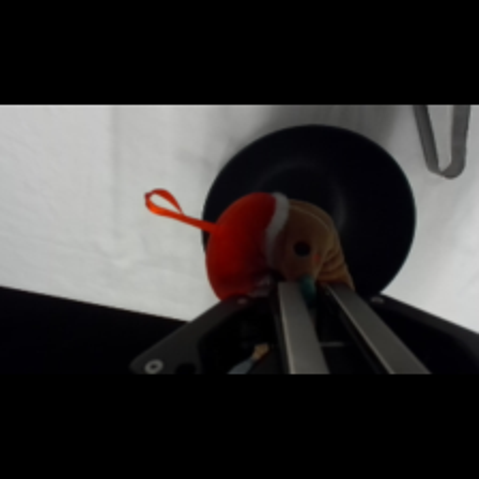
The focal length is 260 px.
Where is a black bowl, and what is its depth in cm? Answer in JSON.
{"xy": [371, 199], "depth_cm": 23.4}
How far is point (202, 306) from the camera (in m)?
0.333
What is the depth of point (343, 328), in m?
0.095
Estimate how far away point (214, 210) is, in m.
0.225
